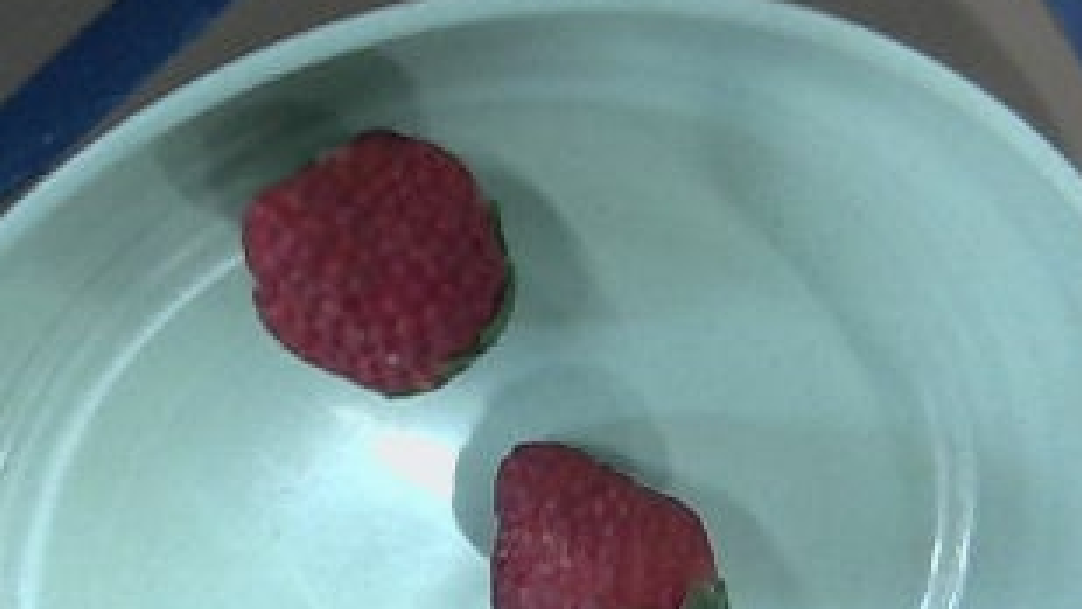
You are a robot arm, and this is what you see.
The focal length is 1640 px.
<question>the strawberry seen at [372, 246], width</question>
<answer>0.031 m.</answer>
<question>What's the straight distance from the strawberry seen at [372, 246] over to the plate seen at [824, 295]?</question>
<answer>0.069 m.</answer>
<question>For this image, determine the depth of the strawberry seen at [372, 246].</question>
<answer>0.196 m.</answer>
